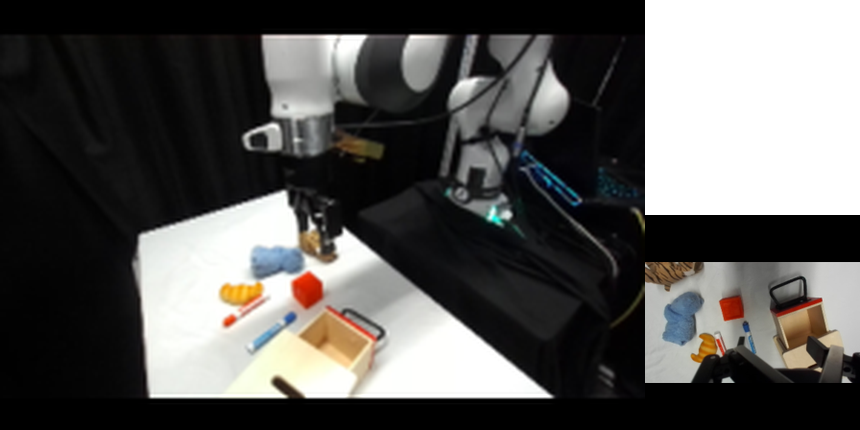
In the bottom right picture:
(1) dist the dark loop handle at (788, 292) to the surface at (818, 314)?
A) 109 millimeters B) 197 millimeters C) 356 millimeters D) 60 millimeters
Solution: A
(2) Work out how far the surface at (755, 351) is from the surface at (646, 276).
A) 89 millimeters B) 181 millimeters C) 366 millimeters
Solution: C
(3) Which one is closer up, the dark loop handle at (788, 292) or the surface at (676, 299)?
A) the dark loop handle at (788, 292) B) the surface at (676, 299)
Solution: B
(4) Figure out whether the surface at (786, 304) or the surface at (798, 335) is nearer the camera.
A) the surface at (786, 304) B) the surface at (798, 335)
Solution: A
